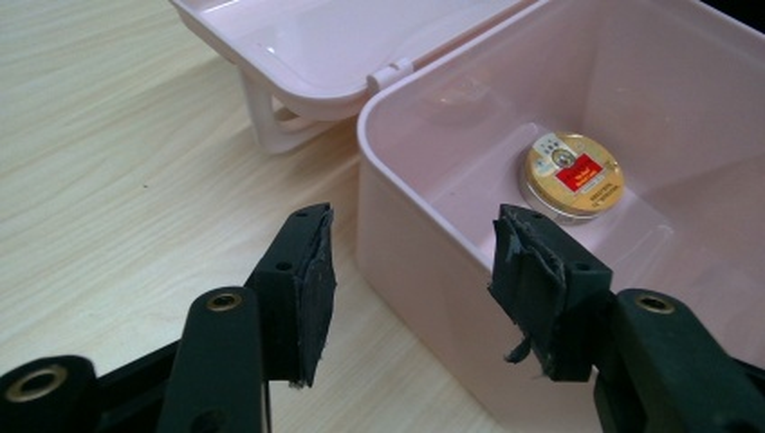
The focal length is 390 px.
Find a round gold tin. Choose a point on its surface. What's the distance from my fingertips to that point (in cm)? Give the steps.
Where the fingertips would meet: pixel (415, 242), depth ~ 11.4 cm
Round gold tin: pixel (572, 179), depth ~ 27.5 cm
Ahead = object depth - fingertip depth = 27.5 - 11.4 = 16.1 cm
Right of the fingertips ~ 12.4 cm
Down from the fingertips ~ -3.4 cm
Total distance = sqrt(ahead**2 + right**2 + down**2) = sqrt(16.1**2 + 12.4**2 + (-3.4)**2) = 20.6 cm
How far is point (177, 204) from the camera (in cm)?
26.5
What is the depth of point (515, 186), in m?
0.30
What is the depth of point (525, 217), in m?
0.10
